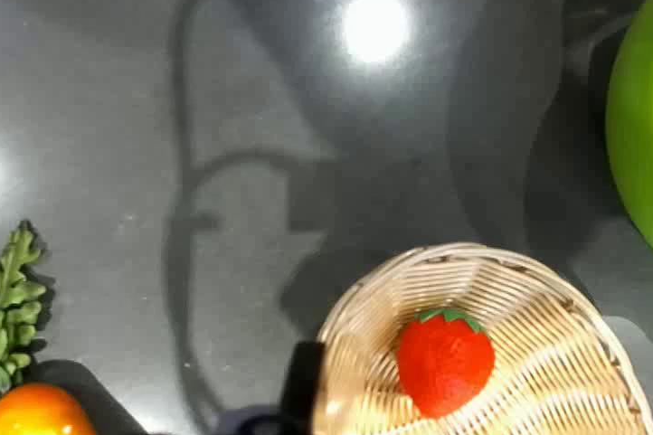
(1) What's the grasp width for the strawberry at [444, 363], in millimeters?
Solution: 46 millimeters
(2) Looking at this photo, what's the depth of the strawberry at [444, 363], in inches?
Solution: 11.5 inches
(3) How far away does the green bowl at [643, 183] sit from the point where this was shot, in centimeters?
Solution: 28.6 centimeters
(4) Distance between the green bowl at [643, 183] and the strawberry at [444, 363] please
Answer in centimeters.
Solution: 11.6 centimeters
